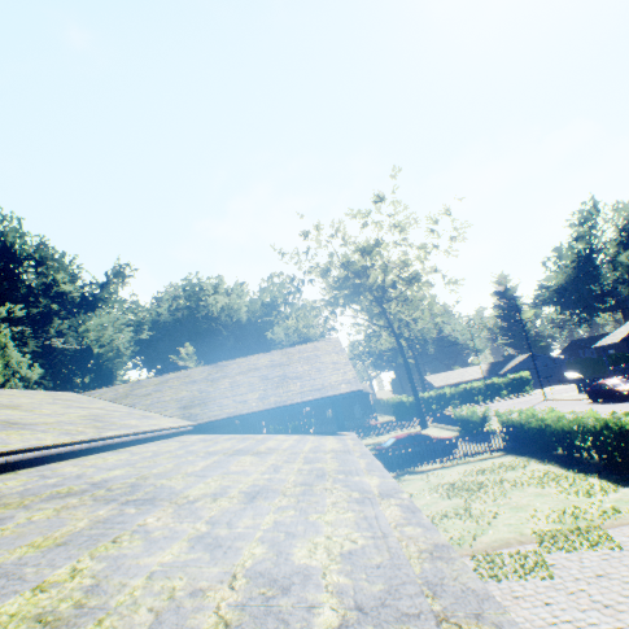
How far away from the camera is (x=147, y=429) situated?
24.6 feet

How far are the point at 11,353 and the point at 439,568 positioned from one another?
40.4 m

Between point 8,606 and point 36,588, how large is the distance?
0.15m

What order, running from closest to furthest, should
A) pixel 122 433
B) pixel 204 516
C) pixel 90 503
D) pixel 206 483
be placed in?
pixel 204 516 < pixel 90 503 < pixel 206 483 < pixel 122 433

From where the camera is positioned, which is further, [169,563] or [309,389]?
[309,389]

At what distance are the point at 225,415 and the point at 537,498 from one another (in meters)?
10.5

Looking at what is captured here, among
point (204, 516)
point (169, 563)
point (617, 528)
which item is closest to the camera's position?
point (169, 563)

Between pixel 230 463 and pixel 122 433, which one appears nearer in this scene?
pixel 230 463

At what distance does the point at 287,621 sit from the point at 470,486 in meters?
17.0

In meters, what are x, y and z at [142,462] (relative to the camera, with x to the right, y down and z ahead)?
(-2.17, 1.88, 5.03)

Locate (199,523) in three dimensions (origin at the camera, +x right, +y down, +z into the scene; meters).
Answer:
(-0.70, 1.27, 2.41)

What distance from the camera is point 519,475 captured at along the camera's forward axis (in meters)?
16.6

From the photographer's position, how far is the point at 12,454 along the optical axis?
4.28 metres

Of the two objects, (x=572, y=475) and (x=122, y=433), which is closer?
(x=122, y=433)

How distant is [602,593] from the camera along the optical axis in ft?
24.4

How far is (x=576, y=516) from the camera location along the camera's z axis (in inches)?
437

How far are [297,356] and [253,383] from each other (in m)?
2.57

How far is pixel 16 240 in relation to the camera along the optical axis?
42.0 metres

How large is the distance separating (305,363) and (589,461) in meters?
12.4

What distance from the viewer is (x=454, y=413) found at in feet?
107

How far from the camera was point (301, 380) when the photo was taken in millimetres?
11929

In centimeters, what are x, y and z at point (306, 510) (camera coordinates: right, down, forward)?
(-6, 133, 272)

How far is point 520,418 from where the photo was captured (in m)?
21.7
